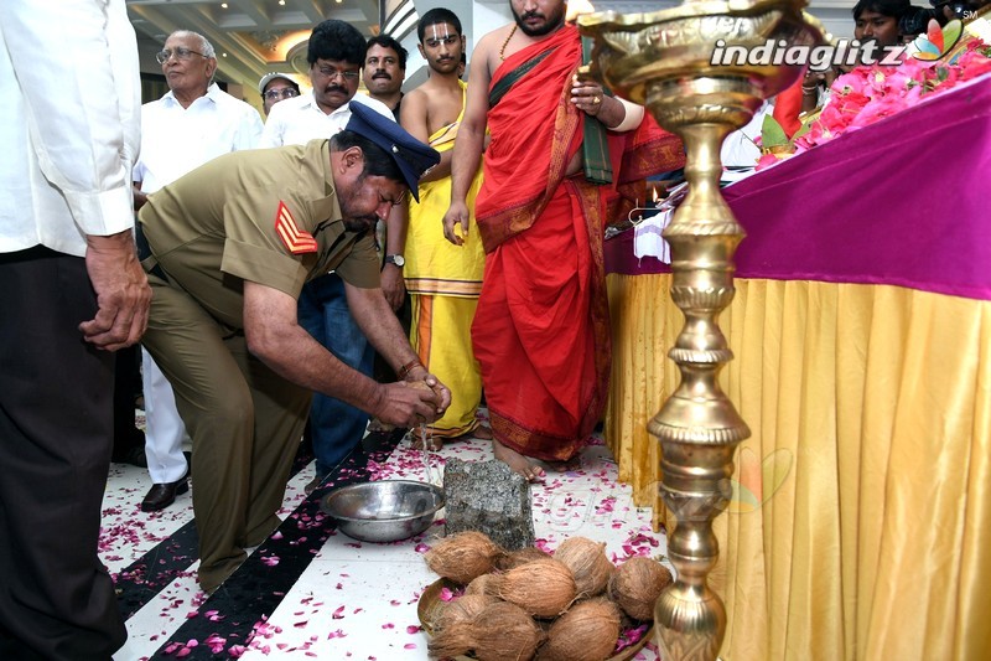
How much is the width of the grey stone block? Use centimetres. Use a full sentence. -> In reality, the grey stone block is 19 cm wide.
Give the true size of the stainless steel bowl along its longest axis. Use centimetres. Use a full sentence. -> The longest measurement of the stainless steel bowl is around 29 cm.
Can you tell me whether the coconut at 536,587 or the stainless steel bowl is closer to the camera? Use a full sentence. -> In the depth comparison of the coconut at 536,587 and the stainless steel bowl, the closer one is the coconut.
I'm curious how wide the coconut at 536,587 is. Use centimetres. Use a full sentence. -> From the image, the width of the coconut at 536,587 is estimated at 10 cm.
